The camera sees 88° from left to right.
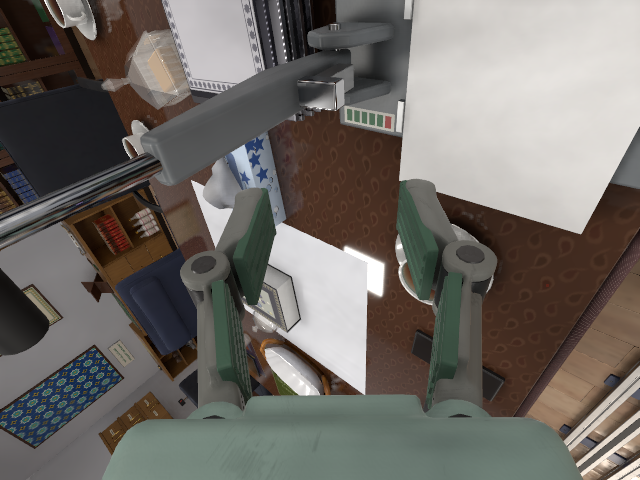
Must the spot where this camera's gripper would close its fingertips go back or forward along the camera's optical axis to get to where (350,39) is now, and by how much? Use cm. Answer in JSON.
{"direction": "forward", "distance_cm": 16.8}

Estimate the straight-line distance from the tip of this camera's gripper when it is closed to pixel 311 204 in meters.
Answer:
0.475

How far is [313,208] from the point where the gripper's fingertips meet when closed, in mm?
477

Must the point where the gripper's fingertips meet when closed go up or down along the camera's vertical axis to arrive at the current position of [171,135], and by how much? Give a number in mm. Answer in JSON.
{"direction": "up", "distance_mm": 53}

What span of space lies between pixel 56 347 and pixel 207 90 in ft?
14.726

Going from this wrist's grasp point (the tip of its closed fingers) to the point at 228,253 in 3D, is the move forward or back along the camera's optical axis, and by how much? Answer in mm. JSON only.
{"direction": "back", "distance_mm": 25}

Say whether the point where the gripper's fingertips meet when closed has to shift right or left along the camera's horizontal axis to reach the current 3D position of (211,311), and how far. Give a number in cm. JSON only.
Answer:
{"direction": "left", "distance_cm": 3.5}

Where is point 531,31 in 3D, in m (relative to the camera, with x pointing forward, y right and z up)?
(0.256, 0.163, 0.160)

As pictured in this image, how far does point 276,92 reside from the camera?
25.1cm

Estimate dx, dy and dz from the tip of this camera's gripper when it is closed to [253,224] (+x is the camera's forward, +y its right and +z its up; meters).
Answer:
(-0.016, -0.030, -0.001)

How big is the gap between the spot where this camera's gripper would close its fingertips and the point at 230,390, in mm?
76

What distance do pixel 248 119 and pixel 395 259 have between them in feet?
1.221

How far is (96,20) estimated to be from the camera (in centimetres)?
75.4

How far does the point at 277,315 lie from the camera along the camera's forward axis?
85.8 cm

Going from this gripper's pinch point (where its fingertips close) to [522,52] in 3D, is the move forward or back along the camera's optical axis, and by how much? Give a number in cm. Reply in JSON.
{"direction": "forward", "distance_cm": 13.0}

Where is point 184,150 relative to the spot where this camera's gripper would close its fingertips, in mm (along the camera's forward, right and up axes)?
(61, -86, 47)

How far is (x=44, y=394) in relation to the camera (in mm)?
3778

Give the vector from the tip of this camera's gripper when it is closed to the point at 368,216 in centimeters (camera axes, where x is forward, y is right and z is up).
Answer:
(39.3, 7.1, 3.1)

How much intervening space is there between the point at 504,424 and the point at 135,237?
167.16 inches

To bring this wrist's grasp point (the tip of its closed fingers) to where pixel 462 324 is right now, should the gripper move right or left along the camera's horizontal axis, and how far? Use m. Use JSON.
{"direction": "right", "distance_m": 0.029}
